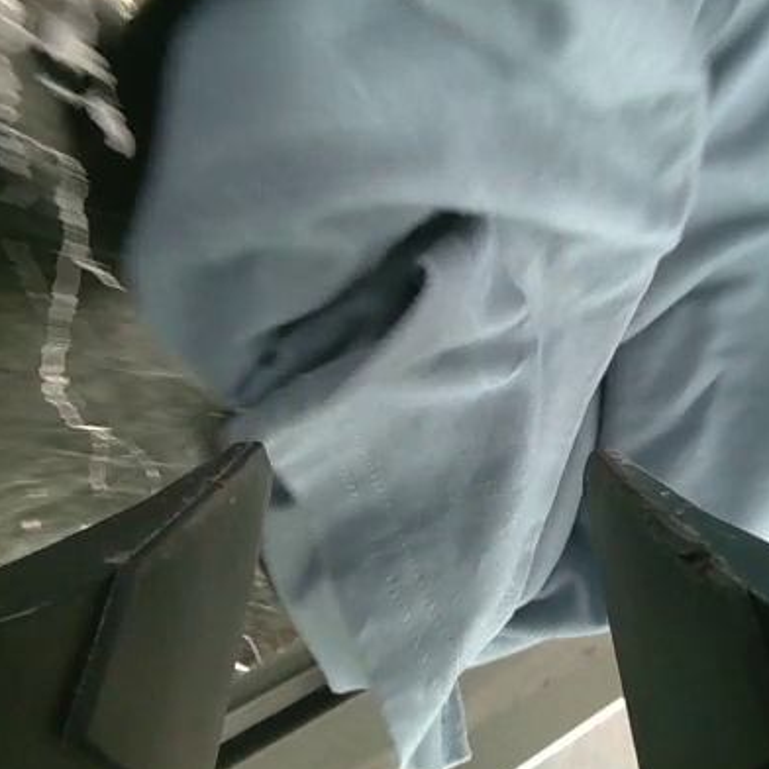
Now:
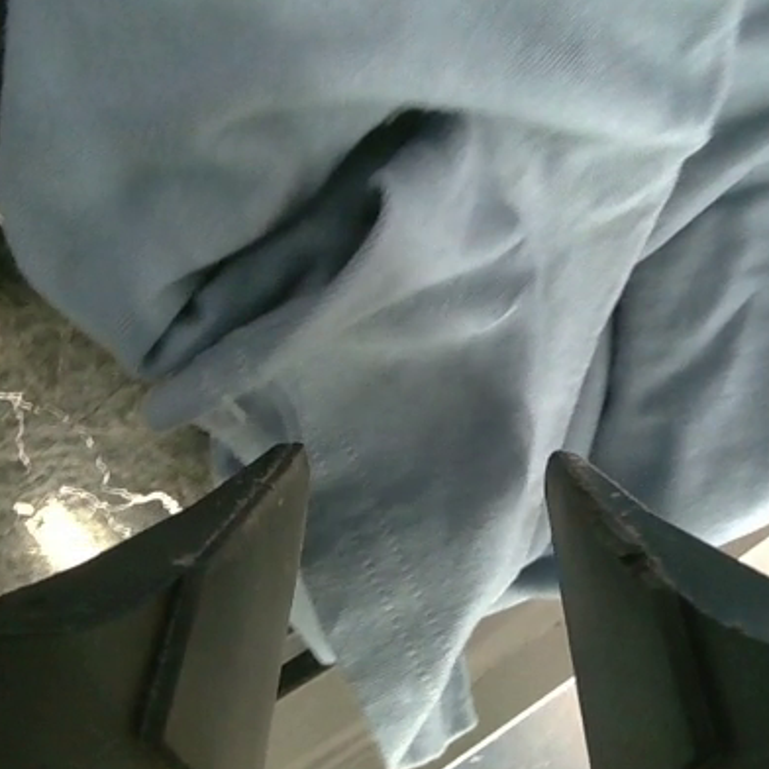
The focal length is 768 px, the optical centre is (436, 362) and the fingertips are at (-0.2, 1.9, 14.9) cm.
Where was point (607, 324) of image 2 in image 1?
[595, 394]
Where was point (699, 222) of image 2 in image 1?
[674, 311]
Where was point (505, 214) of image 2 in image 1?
[514, 295]
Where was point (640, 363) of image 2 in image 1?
[624, 429]
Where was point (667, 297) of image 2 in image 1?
[648, 372]
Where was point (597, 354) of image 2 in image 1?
[586, 419]
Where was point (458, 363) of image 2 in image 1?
[471, 414]
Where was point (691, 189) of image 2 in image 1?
[666, 282]
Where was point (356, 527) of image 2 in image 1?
[381, 548]
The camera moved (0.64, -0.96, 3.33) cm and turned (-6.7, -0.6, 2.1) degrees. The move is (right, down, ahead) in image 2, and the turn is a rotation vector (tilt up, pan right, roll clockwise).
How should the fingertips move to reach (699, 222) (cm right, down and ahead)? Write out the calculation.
Same point in image 1: (674, 311)
Lens distortion: small
Corrected for the turn = (674, 311) rotated by (6.7, 0.6, -2.1) degrees = (683, 210)
Shift in x = 683 - 699 = -16 px
Pixels from centre = 683 - 436 = 247 px
Depth = (focal length * move right - pixels from centre * move ahead) / shift = (768 * 0.64 - 247 * 3.33) / (-16) = (491.52 - 822.51) / (-16) = -330.99 / (-16) = 20.7 cm
Right of the camera = (x - centre x) * depth / focal length = (699 - 436) * 20.7 / 768 = 7.1 cm
Down from the camera = (y - centre y) * depth / focal length = (222 - 362) * 20.7 / 768 = -3.8 cm
Offset = (right, down, depth) - fingertips = (7.1, -3.8, 20.7) - (-0.2, 1.9, 14.9) = (7.3, -5.7, 5.8) cm
Would the fingertips close on that exact spot? no
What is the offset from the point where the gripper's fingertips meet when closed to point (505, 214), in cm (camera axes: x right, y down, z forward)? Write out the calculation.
Same point in image 1: (514, 295)
Lens distortion: small, but the point shifts too little to triangulate reliably
Depth ~ 14.1 cm
Right of the camera = (x - centre x) * depth / focal length = (505 - 436) * 14.1 / 768 = 1.3 cm
Down from the camera = (y - centre y) * depth / focal length = (214 - 362) * 14.1 / 768 = -2.7 cm
Offset = (right, down, depth) - fingertips = (1.3, -2.7, 14.1) - (-0.2, 1.9, 14.9) = (1.5, -4.6, -0.8) cm
Would the fingertips close on that exact spot? no
